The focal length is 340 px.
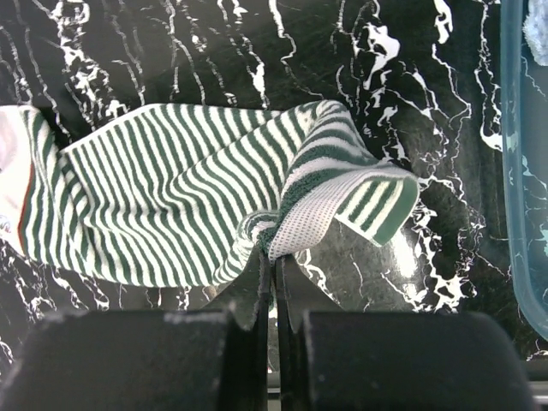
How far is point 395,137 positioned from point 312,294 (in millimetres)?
276

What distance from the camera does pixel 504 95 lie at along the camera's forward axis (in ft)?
0.959

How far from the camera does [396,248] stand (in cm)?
35.6

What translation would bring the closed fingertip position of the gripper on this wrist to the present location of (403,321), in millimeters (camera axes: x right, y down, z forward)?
(15, -8, -115)

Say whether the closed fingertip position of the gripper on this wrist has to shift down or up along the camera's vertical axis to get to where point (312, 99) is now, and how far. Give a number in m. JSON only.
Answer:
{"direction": "up", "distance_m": 0.131}

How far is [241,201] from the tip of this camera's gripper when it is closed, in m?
0.236

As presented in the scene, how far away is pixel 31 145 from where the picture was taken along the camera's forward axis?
1.446 feet

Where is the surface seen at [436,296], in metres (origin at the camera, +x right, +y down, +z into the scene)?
(0.170, 0.094, 0.357)

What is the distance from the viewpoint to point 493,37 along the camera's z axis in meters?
0.285

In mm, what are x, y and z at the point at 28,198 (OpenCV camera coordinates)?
(-346, -15, 460)

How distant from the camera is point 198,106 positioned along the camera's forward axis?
0.371 metres

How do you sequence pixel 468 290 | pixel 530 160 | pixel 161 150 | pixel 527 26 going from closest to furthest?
pixel 527 26, pixel 530 160, pixel 468 290, pixel 161 150

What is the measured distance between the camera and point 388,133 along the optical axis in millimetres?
329

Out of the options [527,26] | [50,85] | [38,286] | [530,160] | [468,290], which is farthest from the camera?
[38,286]

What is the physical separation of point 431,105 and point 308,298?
28.9 centimetres

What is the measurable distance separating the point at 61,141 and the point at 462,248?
508mm

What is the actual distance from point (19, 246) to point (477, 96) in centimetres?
58.9

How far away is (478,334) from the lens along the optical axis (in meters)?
0.033

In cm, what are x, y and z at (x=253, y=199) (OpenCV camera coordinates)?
(-2.7, -1.1, 37.3)

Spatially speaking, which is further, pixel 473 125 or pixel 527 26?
pixel 473 125

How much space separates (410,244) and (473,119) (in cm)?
13.4

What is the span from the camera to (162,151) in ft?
1.307

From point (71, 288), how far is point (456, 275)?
1.754 feet

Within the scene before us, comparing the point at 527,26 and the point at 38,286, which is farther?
the point at 38,286

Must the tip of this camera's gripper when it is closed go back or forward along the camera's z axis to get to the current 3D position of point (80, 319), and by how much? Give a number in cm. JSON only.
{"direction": "back", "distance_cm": 11.5}

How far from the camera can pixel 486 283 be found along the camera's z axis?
13.35 inches

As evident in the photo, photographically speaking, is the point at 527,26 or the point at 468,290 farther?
the point at 468,290
